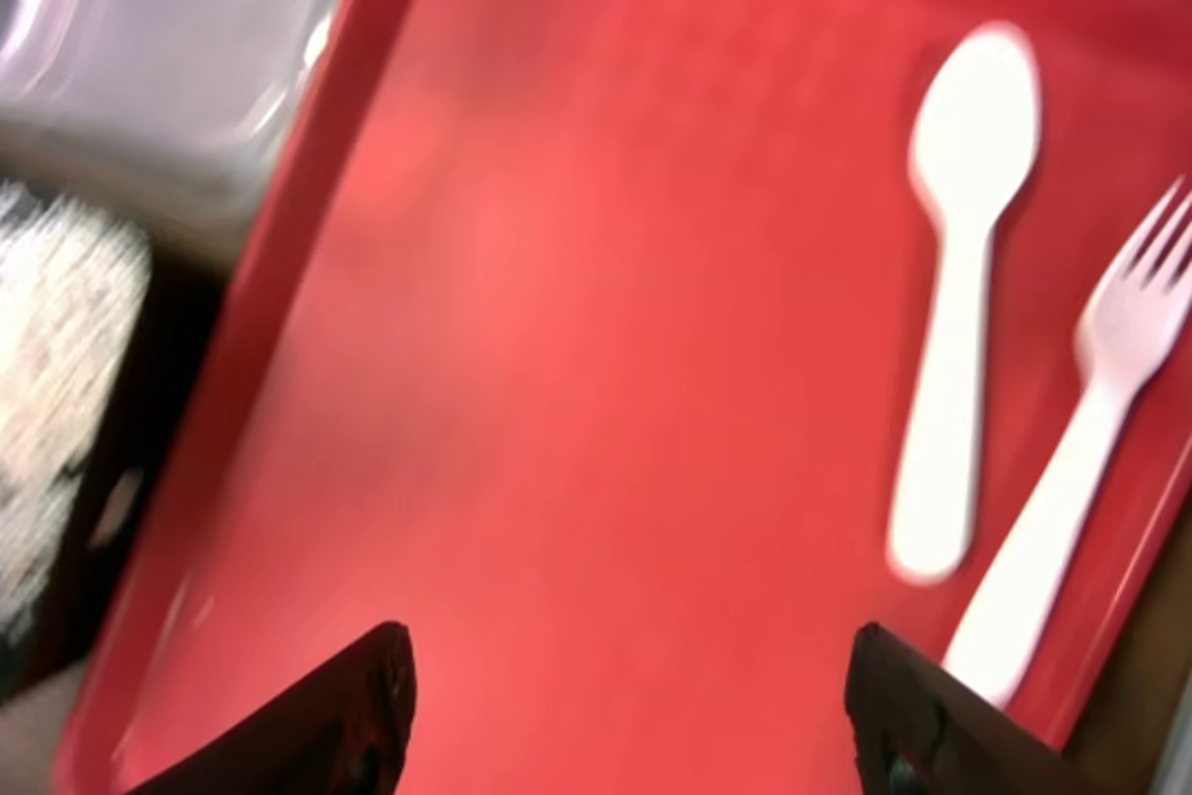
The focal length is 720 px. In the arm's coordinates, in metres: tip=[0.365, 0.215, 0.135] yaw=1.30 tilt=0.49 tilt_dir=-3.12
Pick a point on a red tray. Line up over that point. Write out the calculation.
Red tray: pixel (537, 449)
Where the gripper would land: (696, 518)
Error right in the picture ≈ -0.055 m
Error up in the picture ≈ 0.021 m
Picture right, in the arm's axes = (cos(yaw), sin(yaw)) = (cos(1.30), sin(1.30)) = (0.267, 0.964)
Picture up, in the arm's axes = (-sin(yaw), cos(yaw)) = (-0.964, 0.267)
Move = error right · picture right + error up · picture up = -0.055 · (0.267, 0.964) + 0.021 · (-0.964, 0.267) = (-0.035, -0.047) m
Target = tip + move = (0.365, 0.215) + (-0.035, -0.047) = (0.330, 0.168) m
Length of the move = √((-0.035)² + (-0.047)²) = 0.059 m
Lined up before moving (within 0.02 m)? 0.059 ≥ 0.02, so no
